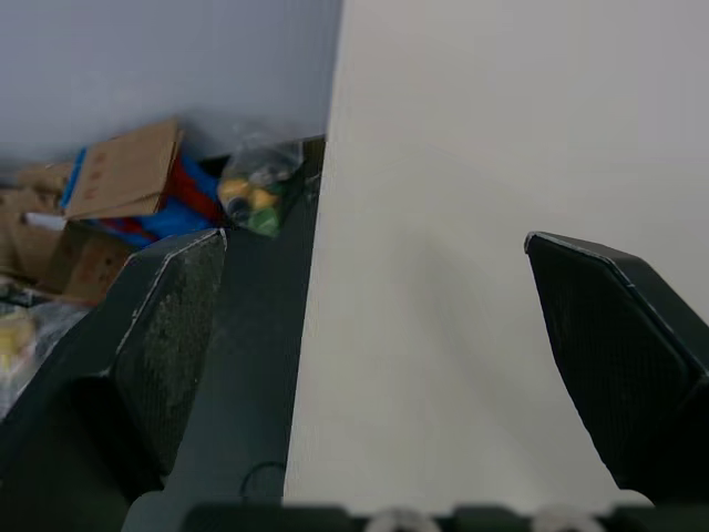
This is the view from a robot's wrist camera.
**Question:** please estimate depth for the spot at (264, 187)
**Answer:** 96 centimetres.

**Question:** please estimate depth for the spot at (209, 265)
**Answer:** 9 centimetres.

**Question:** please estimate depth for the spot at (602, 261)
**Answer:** 7 centimetres.

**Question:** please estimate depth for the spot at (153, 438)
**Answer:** 6 centimetres.

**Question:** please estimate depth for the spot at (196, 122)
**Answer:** 89 centimetres.

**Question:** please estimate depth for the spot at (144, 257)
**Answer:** 7 centimetres.

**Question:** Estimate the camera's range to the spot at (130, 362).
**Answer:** 6 centimetres.

